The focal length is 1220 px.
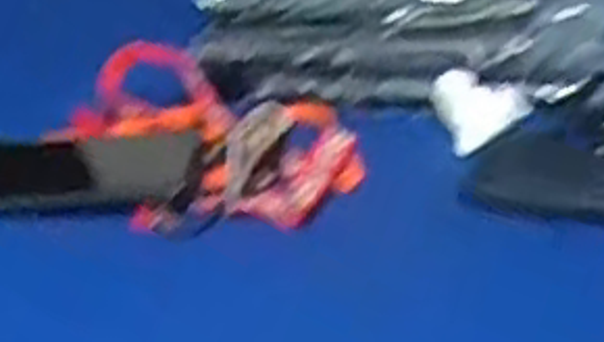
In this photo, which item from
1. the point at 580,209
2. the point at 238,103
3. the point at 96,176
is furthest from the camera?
the point at 238,103

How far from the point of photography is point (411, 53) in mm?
885

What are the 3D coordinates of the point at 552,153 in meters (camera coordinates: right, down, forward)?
(0.163, -0.012, 0.786)

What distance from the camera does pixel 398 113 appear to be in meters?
0.87

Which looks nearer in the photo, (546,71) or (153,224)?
(153,224)

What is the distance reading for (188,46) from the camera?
91.5 centimetres

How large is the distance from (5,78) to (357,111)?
0.27 meters

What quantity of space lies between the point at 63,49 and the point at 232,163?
0.21m

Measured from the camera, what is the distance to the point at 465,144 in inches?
32.58

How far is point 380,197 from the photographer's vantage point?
802 mm

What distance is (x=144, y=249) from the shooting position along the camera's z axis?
78.1cm

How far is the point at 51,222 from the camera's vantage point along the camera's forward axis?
79.9 cm

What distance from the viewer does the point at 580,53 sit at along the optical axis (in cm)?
85.4

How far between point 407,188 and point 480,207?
0.165 ft

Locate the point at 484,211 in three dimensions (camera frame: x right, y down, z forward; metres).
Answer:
(0.119, 0.026, 0.789)

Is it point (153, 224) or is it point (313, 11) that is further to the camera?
point (313, 11)

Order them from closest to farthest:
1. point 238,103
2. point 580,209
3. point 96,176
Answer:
1. point 580,209
2. point 96,176
3. point 238,103

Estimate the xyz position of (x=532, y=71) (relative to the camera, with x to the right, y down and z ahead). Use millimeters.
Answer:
(167, -72, 883)

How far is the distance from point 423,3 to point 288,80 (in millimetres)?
116

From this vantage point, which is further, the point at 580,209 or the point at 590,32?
the point at 590,32

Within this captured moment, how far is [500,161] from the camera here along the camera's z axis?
0.80 meters

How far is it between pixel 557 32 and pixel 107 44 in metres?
0.33

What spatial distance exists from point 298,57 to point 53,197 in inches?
8.43
